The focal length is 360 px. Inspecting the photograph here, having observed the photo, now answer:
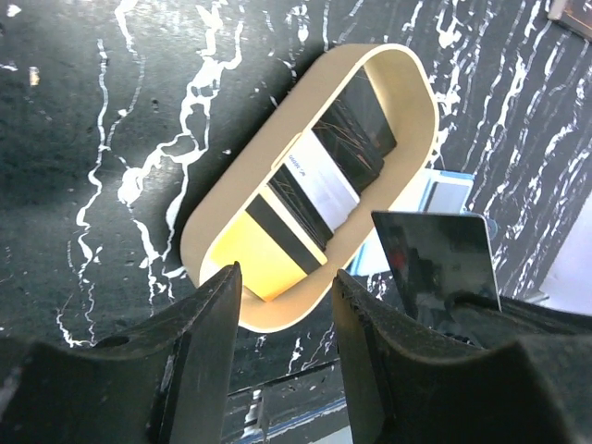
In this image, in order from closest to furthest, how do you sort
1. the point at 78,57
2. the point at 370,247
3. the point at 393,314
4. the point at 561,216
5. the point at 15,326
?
the point at 393,314, the point at 78,57, the point at 15,326, the point at 370,247, the point at 561,216

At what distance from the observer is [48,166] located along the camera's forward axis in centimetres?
16.8

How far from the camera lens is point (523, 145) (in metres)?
0.418

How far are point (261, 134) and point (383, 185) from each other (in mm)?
104

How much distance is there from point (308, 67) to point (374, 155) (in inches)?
2.94

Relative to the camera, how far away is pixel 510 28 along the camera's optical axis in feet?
1.036

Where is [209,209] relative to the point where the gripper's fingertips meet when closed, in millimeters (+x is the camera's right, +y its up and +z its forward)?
(-41, 27, 47)

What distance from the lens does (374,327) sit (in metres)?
0.082

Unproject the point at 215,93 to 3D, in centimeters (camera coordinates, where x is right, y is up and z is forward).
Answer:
(-4.0, 7.1, 19.7)

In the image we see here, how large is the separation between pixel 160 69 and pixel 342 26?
117mm

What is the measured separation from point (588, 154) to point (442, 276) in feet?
1.776

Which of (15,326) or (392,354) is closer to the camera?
(392,354)

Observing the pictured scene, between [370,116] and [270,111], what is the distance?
7.3cm

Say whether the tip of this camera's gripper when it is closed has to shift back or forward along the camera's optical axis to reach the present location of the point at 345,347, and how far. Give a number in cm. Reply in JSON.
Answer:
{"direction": "back", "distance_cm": 4.4}

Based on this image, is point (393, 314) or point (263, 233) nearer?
point (393, 314)

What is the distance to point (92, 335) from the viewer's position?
21.6cm

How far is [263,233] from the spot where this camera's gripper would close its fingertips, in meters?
0.073

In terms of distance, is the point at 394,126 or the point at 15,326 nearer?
the point at 15,326

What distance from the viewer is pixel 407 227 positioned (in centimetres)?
17.8

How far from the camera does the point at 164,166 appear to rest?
0.199 meters

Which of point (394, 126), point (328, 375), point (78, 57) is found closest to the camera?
point (78, 57)

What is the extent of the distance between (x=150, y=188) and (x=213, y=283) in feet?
0.341

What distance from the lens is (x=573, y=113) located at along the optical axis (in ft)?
1.499

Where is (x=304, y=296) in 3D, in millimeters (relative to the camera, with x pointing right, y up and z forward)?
(11, -50, 254)

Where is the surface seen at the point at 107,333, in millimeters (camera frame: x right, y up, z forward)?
(-112, -67, 221)

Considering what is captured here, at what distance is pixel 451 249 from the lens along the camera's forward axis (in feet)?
0.547

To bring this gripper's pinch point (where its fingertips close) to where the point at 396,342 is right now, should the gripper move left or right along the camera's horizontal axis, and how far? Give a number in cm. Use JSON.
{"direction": "right", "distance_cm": 2.3}
